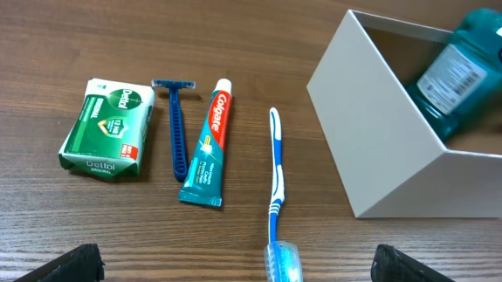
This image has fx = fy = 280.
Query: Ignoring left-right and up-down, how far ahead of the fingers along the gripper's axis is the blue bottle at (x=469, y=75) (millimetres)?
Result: That'd be 230 mm.
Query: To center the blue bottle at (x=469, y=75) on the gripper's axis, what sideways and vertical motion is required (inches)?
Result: Go 9.5 in right and 0.8 in up.
